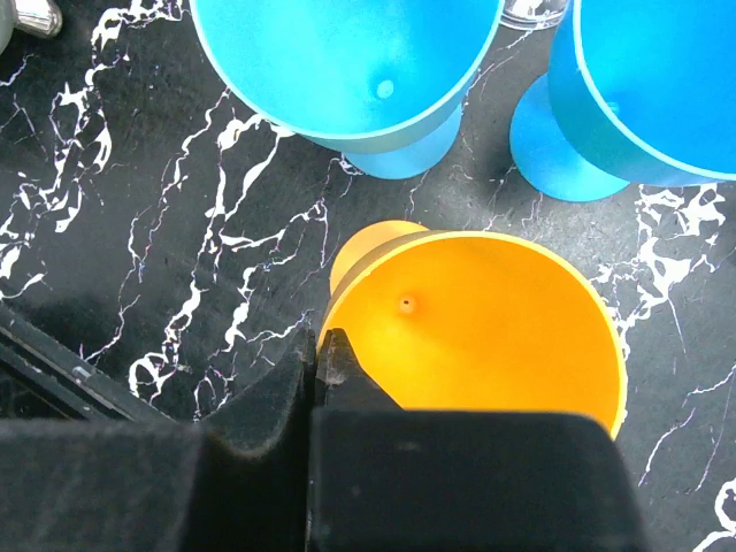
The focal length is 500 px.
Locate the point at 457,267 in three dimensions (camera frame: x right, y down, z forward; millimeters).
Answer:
(32, -3, 182)

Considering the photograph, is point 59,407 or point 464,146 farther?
point 59,407

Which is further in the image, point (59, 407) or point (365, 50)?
point (59, 407)

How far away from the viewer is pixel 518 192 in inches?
11.16

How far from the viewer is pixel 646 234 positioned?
27.6cm

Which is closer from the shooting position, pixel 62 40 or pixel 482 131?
pixel 482 131

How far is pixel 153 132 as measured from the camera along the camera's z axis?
310 mm

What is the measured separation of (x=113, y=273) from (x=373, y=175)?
0.605ft

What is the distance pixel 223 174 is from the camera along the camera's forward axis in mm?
306

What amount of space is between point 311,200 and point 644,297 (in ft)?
0.644

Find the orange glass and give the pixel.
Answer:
(478,334)

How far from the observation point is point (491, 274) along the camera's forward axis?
0.558 ft

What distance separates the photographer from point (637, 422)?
0.287m

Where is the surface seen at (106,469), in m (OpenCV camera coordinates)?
(-0.017, 0.012, 0.030)

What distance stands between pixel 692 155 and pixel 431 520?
0.626 feet

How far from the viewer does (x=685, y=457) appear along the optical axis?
285 millimetres

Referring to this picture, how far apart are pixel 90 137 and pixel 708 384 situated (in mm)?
400

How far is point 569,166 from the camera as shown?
27.5 cm
